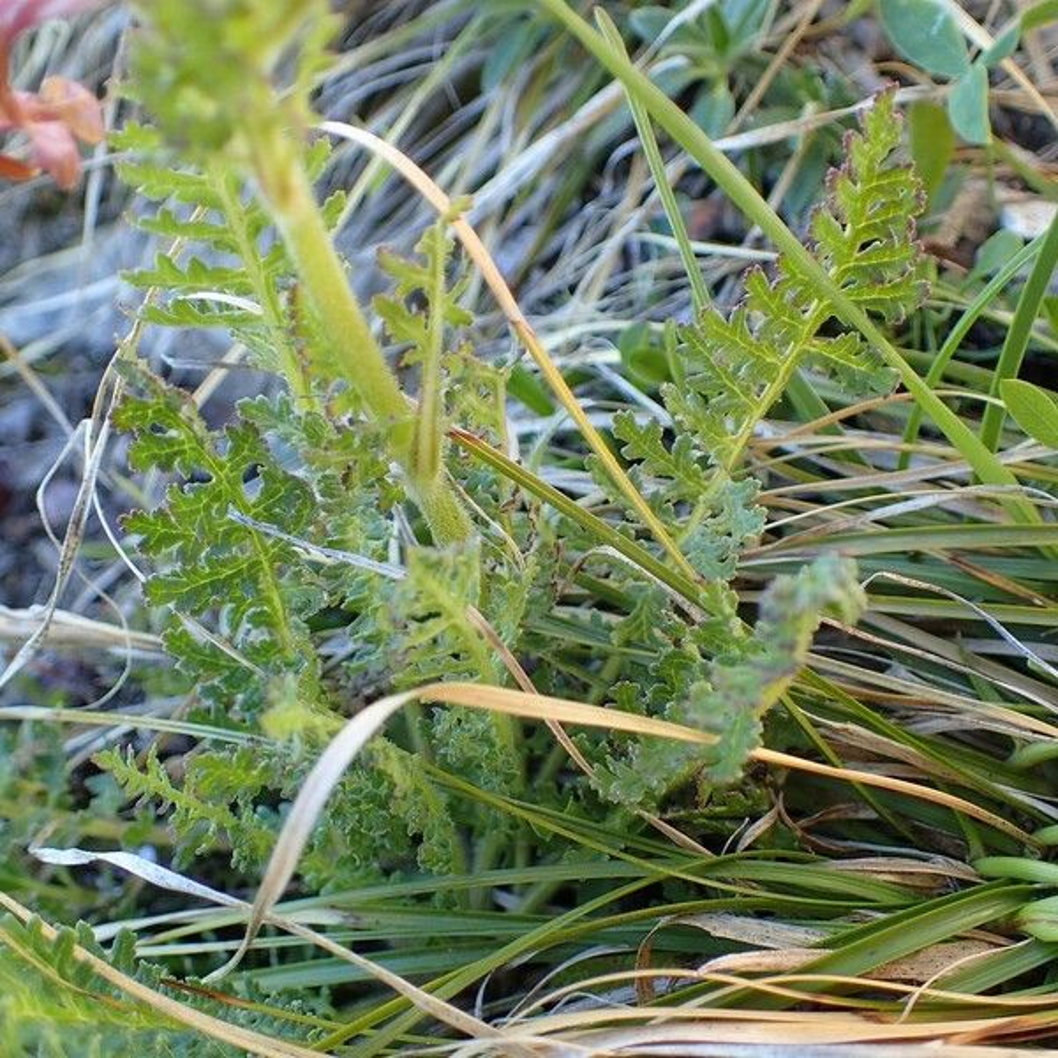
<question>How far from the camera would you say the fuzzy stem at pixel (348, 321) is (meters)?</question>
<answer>I'd say 0.209 m.</answer>
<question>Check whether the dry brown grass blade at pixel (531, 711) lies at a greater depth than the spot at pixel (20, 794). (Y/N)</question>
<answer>N</answer>
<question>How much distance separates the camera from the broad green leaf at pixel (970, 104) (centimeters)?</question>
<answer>Maybe 28.9 cm.</answer>
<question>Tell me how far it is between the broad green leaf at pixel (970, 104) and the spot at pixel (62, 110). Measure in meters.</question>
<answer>Approximately 0.141 m.</answer>
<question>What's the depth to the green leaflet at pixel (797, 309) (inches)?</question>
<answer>Somewhere near 10.0 in.</answer>
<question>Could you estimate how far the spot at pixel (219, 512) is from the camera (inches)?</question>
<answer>Maybe 10.0 in.</answer>
